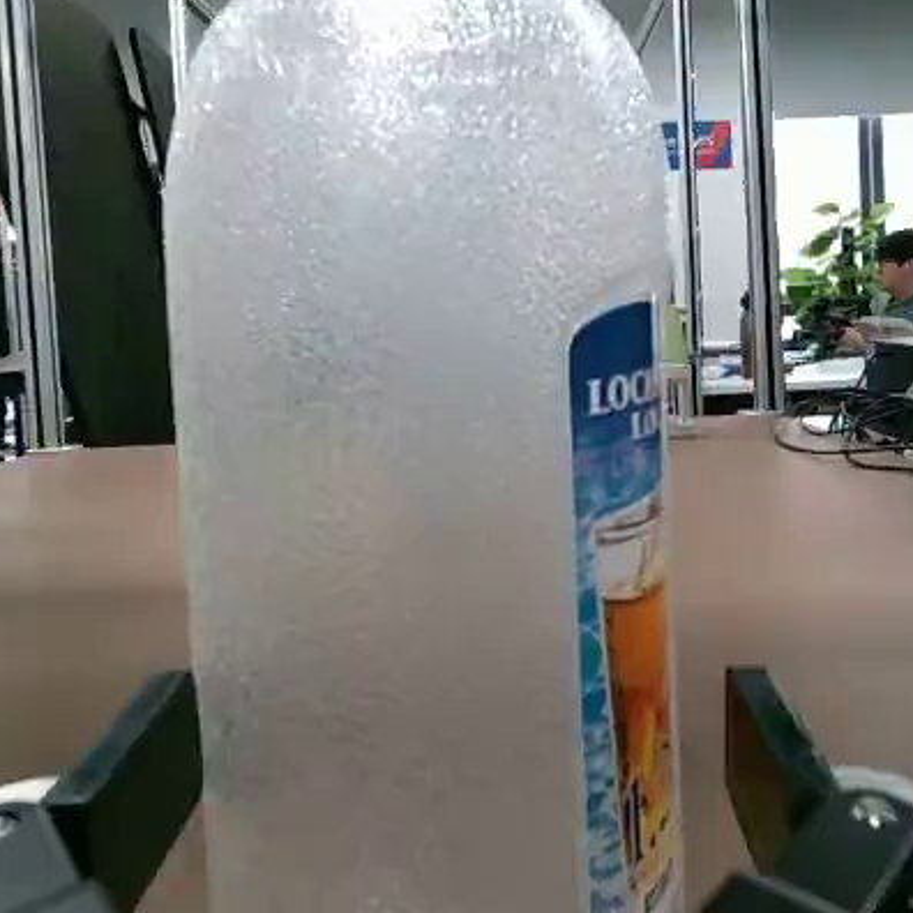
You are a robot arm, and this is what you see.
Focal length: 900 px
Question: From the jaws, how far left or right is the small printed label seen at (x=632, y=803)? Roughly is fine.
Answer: 3 centimeters right

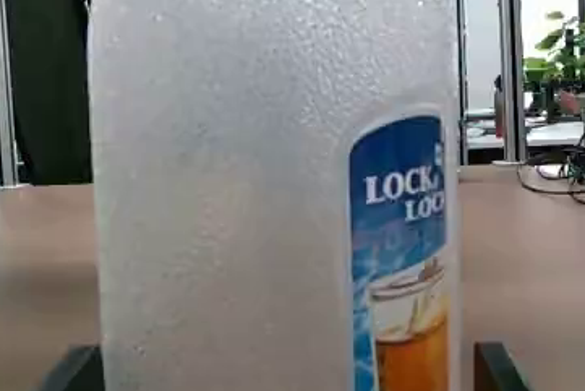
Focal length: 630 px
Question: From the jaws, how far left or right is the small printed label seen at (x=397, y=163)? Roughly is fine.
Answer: 2 centimeters right

